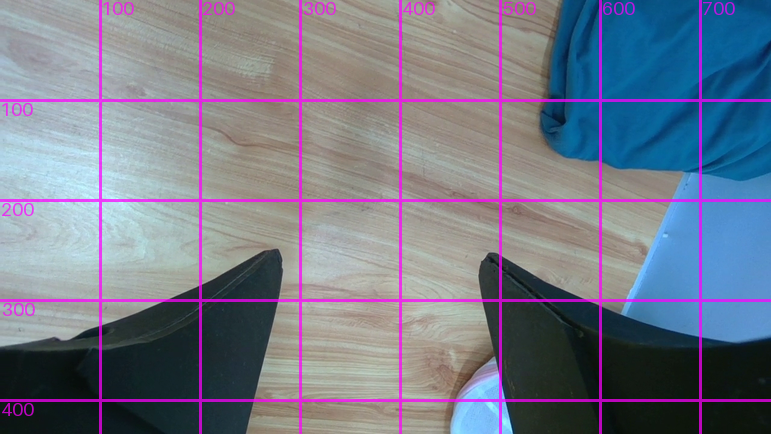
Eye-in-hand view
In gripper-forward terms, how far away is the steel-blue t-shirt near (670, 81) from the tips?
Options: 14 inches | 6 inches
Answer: 6 inches
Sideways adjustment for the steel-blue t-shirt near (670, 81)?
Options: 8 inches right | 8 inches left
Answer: 8 inches right
